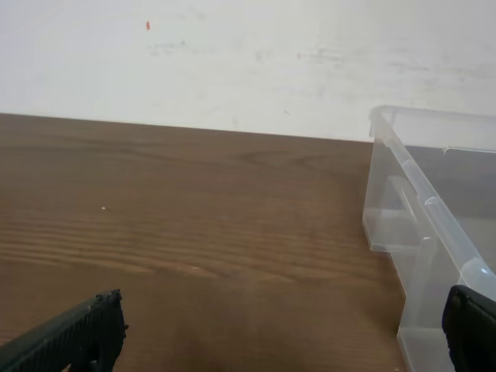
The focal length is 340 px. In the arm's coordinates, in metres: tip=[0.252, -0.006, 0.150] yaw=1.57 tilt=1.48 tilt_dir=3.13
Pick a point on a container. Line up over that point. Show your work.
Container: pixel (485, 215)
Spot straight below the gripper: below the image
Gap right in the image ≈ 0.278 m
Gap up in the image ≈ 0.275 m
Image right, in the arm's axes = (cos(yaw), sin(yaw)) = (cos(1.57), sin(1.57)) = (0.001, 1.000)
Image up, in the arm's axes = (-sin(yaw), cos(yaw)) = (-1.000, 0.001)
Move = gap right × image right + gap up × image up = 0.278 × (0.001, 1.000) + 0.275 × (-1.000, 0.001) = (-0.275, 0.278) m
Target = tip + move = (0.252, -0.006) + (-0.275, 0.278) = (-0.023, 0.272) m
Distance to move = √((-0.275)² + 0.278²) = 0.391 m
Already lined up (within 0.02 m)? 0.391 ≥ 0.02, so no
